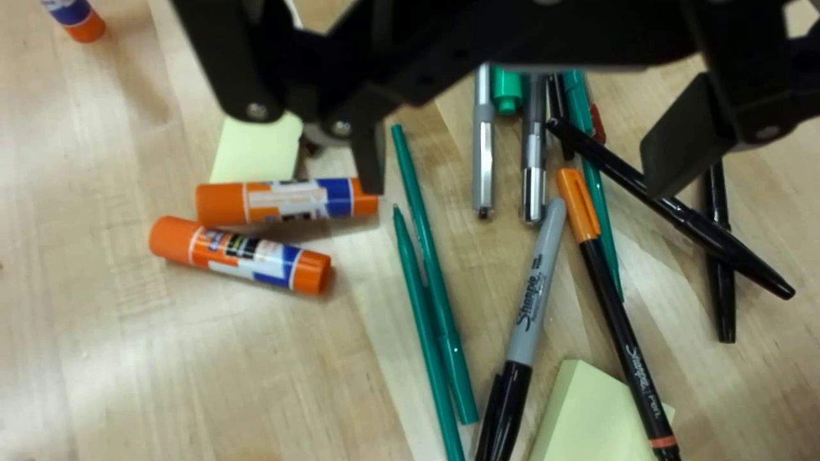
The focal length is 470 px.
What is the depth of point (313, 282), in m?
0.199
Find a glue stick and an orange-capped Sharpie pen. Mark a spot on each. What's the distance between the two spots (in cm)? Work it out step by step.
Glue stick: at (282, 200), depth ~ 20.7 cm
Orange-capped Sharpie pen: at (617, 314), depth ~ 20.6 cm
Offset in the image plane ~ 15.5 cm
Depth offset = 20.7 - 20.6 = 0.1 cm
Straight-line distance = sqrt(offset in the image plane**2 + depth offset**2) = sqrt(15.5**2 + 0.1**2) = 15.5 cm
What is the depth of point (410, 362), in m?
0.209
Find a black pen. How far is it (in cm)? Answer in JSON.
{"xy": [717, 241], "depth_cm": 21.1}
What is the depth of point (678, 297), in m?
0.224
